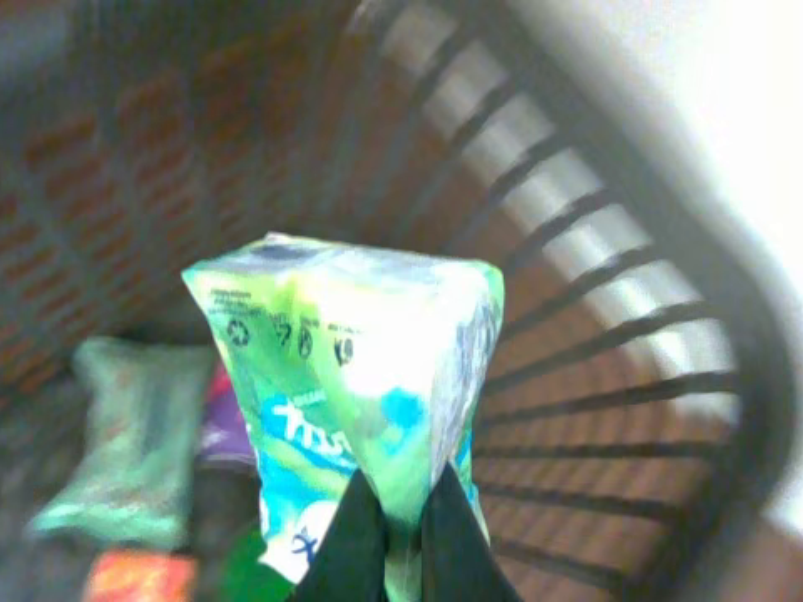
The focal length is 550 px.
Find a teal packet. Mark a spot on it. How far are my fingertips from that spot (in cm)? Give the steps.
Where the fingertips would meet: pixel (404, 494), depth ≈ 9.5 cm
Teal packet: pixel (119, 502), depth ≈ 31.0 cm
Ahead = object depth - fingertip depth = 31.0 - 9.5 = 21.5 cm
Right of the fingertips ≈ -16.6 cm
Down from the fingertips ≈ 8.1 cm
Straight-line distance = sqrt(ahead^2 + right^2 + down^2) = sqrt(21.5^2 + (-16.6)^2 + 8.1^2) = 28.3 cm
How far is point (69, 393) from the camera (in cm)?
35.1
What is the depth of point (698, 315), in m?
0.271
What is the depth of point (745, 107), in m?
0.373
